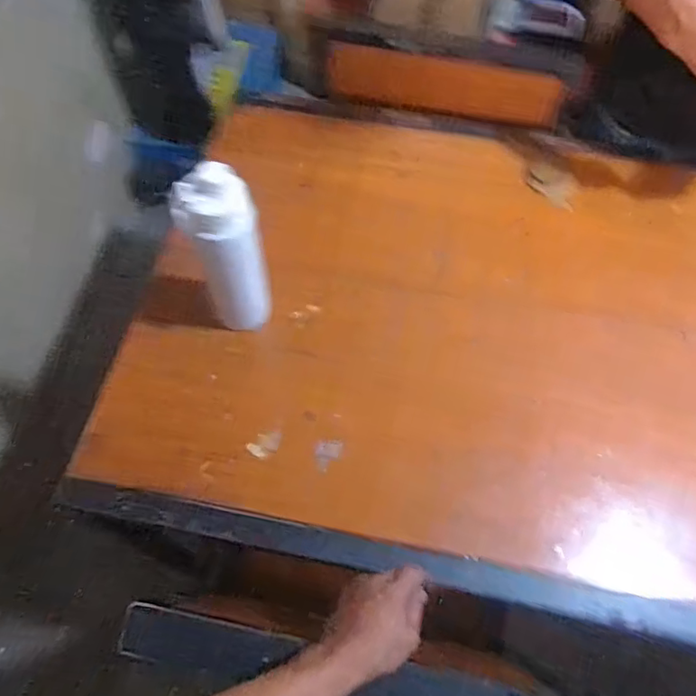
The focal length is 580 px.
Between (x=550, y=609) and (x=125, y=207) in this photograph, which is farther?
(x=125, y=207)

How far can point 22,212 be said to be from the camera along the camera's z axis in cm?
158.7

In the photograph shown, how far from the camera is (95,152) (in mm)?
1862

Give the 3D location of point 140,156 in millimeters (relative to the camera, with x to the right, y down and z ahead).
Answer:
(-748, -690, 2084)

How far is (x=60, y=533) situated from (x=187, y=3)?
1908mm

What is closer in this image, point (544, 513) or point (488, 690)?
point (488, 690)

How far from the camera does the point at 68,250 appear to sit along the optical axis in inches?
72.69

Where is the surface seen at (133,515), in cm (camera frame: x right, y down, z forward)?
(-27.3, 21.3, 73.8)

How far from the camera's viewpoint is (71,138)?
173.1cm

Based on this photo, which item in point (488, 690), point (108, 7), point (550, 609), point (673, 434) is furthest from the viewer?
point (108, 7)

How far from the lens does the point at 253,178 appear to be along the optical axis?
94.6 centimetres

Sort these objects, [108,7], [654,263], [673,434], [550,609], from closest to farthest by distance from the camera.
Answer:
[550,609]
[673,434]
[654,263]
[108,7]

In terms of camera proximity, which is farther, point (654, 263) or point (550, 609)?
point (654, 263)

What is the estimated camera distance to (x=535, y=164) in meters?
1.026

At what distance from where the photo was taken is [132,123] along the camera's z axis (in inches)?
78.21

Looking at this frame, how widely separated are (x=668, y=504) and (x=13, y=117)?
163.4cm

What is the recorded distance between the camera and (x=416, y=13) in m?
1.919

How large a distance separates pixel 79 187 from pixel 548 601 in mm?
1773

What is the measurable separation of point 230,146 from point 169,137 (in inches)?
54.74

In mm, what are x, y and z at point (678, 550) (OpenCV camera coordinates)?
(405, 248, 710)

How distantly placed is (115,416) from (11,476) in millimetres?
1080

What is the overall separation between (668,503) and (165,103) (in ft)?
6.657

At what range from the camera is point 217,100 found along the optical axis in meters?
1.940
